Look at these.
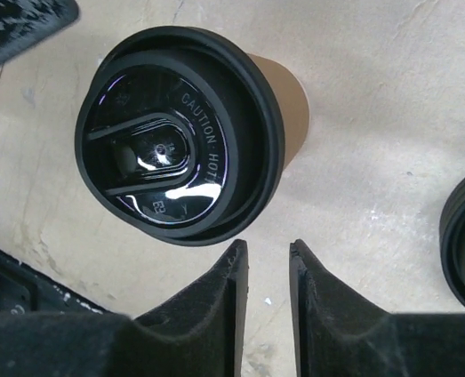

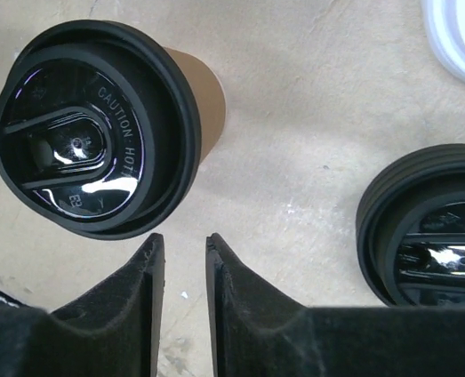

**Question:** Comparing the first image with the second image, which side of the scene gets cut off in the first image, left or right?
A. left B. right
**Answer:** B

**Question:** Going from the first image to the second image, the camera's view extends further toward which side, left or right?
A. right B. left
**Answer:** A

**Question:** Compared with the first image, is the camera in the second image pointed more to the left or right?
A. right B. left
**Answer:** A

